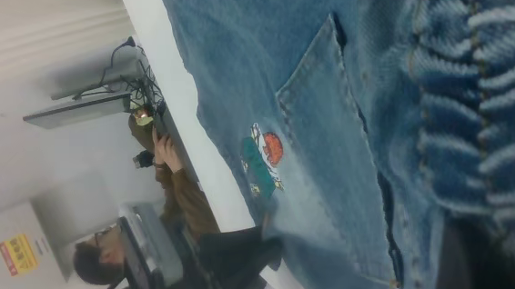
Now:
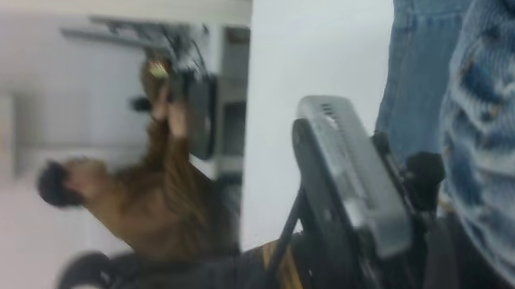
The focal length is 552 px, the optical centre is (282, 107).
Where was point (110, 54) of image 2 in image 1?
[97, 126]
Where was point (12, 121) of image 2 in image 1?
[38, 227]
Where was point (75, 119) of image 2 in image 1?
[95, 199]
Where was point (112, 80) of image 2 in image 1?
[110, 149]
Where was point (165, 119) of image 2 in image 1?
[163, 161]
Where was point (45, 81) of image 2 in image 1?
[50, 177]
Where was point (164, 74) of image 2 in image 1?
[149, 120]
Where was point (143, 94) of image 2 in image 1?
[142, 148]
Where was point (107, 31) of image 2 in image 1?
[74, 104]
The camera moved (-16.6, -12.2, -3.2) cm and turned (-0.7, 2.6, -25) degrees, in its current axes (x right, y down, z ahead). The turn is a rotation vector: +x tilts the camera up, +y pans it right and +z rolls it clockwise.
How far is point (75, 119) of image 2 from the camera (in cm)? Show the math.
Match in image 1: (95, 199)
Lens distortion: small
Without the rotation = (95, 199) rotated by (0.7, -2.6, 25) degrees = (47, 99)
Shift in x = 47 - 75 = -28 px
Pixels from centre = 47 - 282 = -235 px
Depth = (focal length * move right - pixels from centre * move ahead) / shift = (552 * (-16.6) - (-235) * (-3.2)) / (-28) = (-9163.2 - 752) / (-28) = -9915.2 / (-28) = 354.1 cm
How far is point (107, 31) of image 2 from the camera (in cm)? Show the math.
Match in image 1: (74, 104)
Lens distortion: small
Without the rotation = (74, 104) rotated by (0.7, -2.6, 25) degrees = (68, 3)
Shift in x = 68 - 107 = -39 px
Pixels from centre = 68 - 282 = -214 px
Depth = (focal length * move right - pixels from centre * move ahead) / shift = (552 * (-16.6) - (-214) * (-3.2)) / (-39) = (-9163.2 - 684.8) / (-39) = -9848 / (-39) = 252.5 cm
